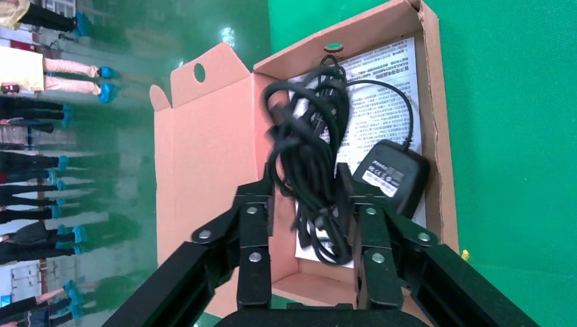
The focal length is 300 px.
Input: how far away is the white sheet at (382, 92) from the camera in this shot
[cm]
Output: Roughly 26.7 centimetres.
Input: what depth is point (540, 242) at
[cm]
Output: It's about 19.7 centimetres away.
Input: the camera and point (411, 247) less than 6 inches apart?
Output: yes
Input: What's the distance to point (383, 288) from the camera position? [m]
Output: Approximately 0.085 metres.
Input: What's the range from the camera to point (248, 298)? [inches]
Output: Looks like 3.2 inches.
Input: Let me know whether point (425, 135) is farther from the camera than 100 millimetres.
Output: yes
